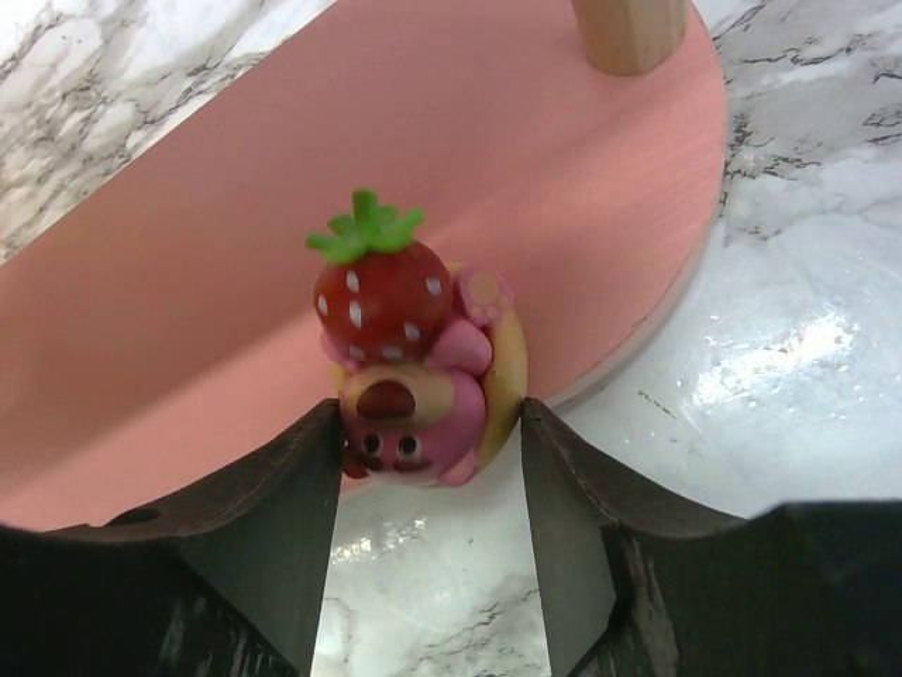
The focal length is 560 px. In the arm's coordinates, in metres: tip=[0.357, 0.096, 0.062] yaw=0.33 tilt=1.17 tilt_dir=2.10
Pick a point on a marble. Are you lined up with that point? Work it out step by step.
Marble: pixel (758, 402)
Where the gripper would land if lowered straight down: (432, 414)
Error right in the picture ≈ 0.082 m
Error up in the picture ≈ 0.004 m
Picture right, in the arm's axes = (cos(yaw), sin(yaw)) = (cos(0.33), sin(0.33)) = (0.946, 0.324)
Picture up, in the arm's axes = (-sin(yaw), cos(yaw)) = (-0.324, 0.946)
Move = error right × picture right + error up × picture up = 0.082 × (0.946, 0.324) + 0.004 × (-0.324, 0.946) = (0.076, 0.030) m
Goal = tip + move = (0.357, 0.096) + (0.076, 0.030) = (0.433, 0.126) m
Length of the move = √(0.076² + 0.030²) = 0.082 m
Lined up (within 0.02 m)? 0.082 ≥ 0.02, so no
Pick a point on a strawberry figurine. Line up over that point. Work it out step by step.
Strawberry figurine: pixel (384, 296)
Where the gripper would land if lowered straight down: (432, 414)
Error right in the picture ≈ 0.009 m (measured in the arm's xy plane; from this camera angle, the point appears left of the landing spot)
Error up in the picture ≈ 0.020 m
Picture right, in the arm's axes = (cos(yaw), sin(yaw)) = (cos(0.33), sin(0.33)) = (0.946, 0.324)
Picture up, in the arm's axes = (-sin(yaw), cos(yaw)) = (-0.324, 0.946)
Move = error right × picture right + error up × picture up = 0.009 × (0.946, 0.324) + 0.020 × (-0.324, 0.946) = (0.002, 0.022) m
Goal = tip + move = (0.357, 0.096) + (0.002, 0.022) = (0.359, 0.118) m
Length of the move = √(0.002² + 0.022²) = 0.022 m
Lined up before moving (within 0.02 m)? 0.022 ≥ 0.02, so no
